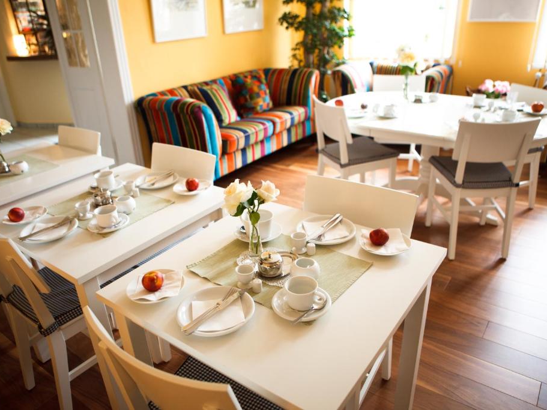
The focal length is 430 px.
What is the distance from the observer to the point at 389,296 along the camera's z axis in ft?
3.96

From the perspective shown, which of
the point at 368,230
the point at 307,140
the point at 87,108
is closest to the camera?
the point at 368,230

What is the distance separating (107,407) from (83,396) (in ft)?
0.44

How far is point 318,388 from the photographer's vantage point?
0.93m

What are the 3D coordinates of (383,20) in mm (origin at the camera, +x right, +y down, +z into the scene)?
(1278, -2132, 4977)

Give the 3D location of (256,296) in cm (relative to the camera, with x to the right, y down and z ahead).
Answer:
(-5, 26, 123)

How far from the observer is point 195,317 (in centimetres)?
114

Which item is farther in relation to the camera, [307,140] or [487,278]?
[307,140]

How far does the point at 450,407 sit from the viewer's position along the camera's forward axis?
171 centimetres

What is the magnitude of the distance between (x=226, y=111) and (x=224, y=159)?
605 mm

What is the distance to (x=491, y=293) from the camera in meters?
2.35

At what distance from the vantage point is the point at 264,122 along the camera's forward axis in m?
4.09

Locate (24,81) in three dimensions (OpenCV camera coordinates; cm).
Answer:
(-336, -166, 575)

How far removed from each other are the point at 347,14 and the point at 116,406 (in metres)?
4.56

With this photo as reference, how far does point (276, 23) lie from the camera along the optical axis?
515 cm

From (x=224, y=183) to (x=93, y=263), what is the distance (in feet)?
8.37

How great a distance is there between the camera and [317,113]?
120 inches

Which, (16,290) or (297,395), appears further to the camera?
(16,290)

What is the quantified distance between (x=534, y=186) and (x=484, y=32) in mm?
2100

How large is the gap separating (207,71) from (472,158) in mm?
2926

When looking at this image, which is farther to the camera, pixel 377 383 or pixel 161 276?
pixel 377 383

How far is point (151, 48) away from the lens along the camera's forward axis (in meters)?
3.85

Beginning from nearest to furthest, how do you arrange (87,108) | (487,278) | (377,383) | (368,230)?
(368,230) → (377,383) → (487,278) → (87,108)
